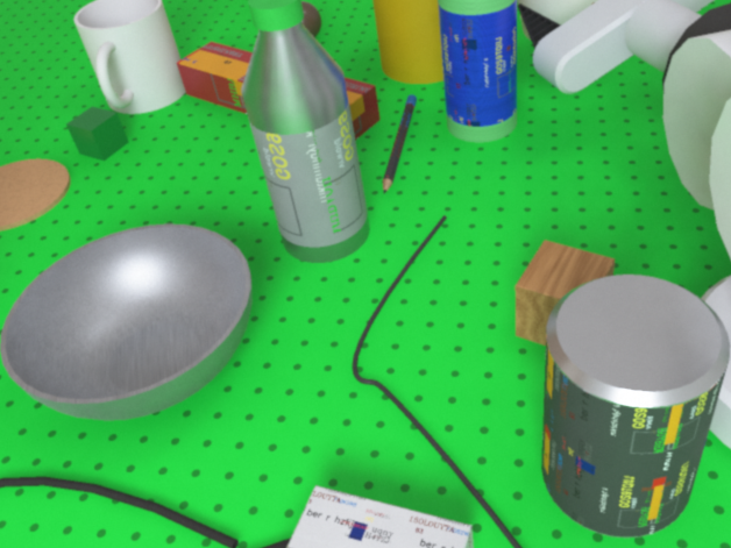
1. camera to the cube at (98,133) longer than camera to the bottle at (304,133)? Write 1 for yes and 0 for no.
1
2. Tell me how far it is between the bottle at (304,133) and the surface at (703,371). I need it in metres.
0.272
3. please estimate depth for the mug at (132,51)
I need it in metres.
0.691
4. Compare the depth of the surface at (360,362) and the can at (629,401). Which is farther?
surface at (360,362)
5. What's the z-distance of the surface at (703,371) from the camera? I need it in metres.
0.295
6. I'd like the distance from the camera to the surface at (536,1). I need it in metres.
0.631
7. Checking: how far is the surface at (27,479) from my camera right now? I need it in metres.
0.433
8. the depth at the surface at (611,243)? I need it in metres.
0.515
